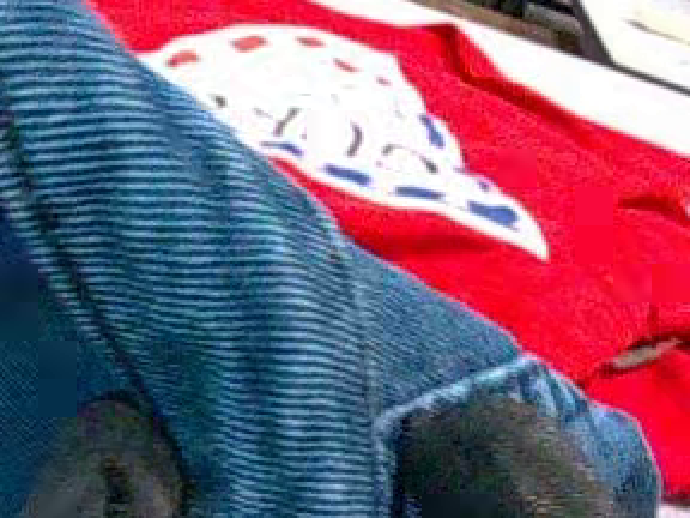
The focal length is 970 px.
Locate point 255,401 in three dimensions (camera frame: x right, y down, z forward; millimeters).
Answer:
(-8, 13, 86)

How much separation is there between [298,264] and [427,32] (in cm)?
69.4

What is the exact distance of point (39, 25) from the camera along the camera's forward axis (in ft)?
0.291

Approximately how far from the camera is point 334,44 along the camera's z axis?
59.8cm

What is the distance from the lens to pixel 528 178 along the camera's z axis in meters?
0.499

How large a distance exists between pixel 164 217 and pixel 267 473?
2.5cm

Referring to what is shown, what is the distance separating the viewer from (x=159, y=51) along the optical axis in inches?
20.63

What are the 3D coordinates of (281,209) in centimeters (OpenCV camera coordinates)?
(-0.6, -0.5, 9.1)

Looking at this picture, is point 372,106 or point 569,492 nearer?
point 569,492

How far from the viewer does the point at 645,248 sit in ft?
1.597

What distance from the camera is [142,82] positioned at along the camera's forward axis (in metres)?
0.090

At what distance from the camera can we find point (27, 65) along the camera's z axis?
88 millimetres

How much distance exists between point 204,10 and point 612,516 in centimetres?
57.4

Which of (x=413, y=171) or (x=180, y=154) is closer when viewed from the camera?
(x=180, y=154)

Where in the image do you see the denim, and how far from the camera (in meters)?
(185, 406), 0.088 meters

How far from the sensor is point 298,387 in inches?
3.40

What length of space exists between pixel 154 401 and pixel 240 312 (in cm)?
1.2
